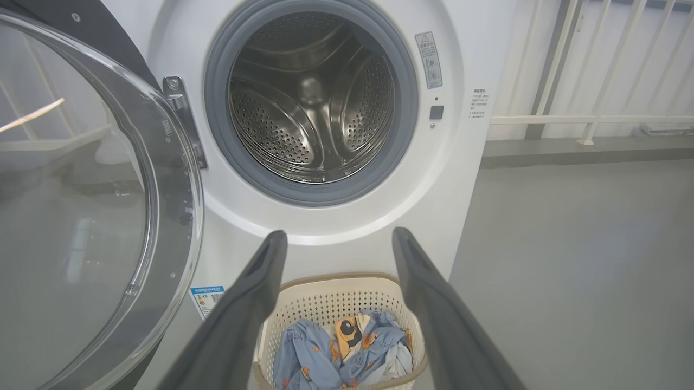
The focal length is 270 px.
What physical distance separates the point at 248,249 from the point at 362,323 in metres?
0.270

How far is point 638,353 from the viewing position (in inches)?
20.47

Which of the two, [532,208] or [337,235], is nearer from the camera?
[337,235]

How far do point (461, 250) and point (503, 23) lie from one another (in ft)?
2.059

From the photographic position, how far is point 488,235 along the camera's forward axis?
2.925ft

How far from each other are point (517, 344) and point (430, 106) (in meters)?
0.526

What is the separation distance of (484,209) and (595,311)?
0.474m

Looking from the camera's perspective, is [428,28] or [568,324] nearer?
[428,28]

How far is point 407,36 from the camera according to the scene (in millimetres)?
382

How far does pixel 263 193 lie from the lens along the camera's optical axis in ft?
1.548

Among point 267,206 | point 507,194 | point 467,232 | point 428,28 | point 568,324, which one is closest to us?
point 428,28

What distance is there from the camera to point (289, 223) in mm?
507

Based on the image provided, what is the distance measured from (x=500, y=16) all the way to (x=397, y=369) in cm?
57.9

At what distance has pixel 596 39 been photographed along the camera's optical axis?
1.211 m

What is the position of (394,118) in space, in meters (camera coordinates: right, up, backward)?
(0.084, 0.119, -0.454)

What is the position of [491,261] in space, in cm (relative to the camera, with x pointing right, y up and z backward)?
(42.4, -21.2, -77.5)

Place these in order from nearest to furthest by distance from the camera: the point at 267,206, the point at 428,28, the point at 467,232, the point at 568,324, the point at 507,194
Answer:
the point at 428,28 → the point at 267,206 → the point at 568,324 → the point at 467,232 → the point at 507,194

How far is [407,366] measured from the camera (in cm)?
46.2

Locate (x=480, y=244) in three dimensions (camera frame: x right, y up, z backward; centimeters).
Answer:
(42.9, -17.7, -84.9)

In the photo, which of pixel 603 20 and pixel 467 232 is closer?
pixel 467 232

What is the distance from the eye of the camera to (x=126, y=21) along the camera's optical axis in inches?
12.41

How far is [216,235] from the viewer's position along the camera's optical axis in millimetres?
475

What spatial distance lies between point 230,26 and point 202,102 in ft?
0.363
